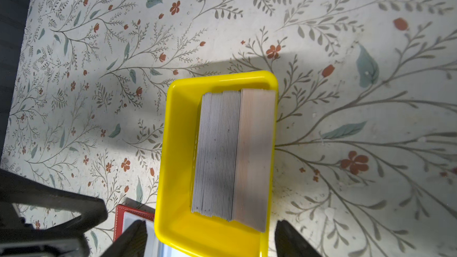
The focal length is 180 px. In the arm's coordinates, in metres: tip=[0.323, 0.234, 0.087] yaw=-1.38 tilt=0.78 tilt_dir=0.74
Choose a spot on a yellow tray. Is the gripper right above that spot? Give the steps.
Yellow tray: at (224, 243)
Where the gripper would land: (228, 216)
Gap right in the picture ~ -0.013 m
Gap up in the picture ~ -0.025 m
Picture right, in the arm's axes = (cos(yaw), sin(yaw)) = (cos(-1.38), sin(-1.38)) = (0.190, -0.982)
Picture up, in the arm's axes = (-sin(yaw), cos(yaw)) = (0.982, 0.190)
Move = gap right * picture right + gap up * picture up = -0.013 * (0.190, -0.982) + (-0.025) * (0.982, 0.190) = (-0.027, 0.008) m
New position = tip + move = (0.323, 0.234) + (-0.027, 0.008) = (0.296, 0.242) m
Length of the move = sqrt((-0.027)**2 + 0.008**2) = 0.028 m
Lined up (within 0.02 m)? 0.028 >= 0.02, so no
